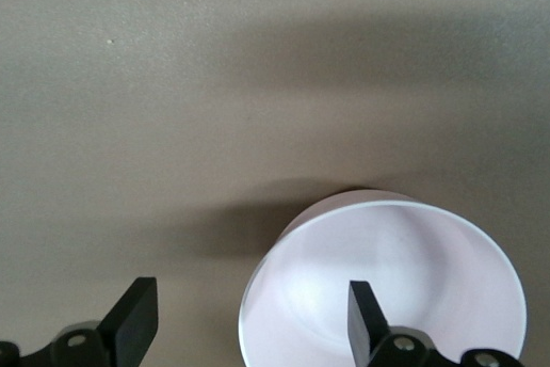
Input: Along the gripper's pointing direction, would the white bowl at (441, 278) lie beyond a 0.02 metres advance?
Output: Yes.
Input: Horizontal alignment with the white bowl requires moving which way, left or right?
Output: Right.
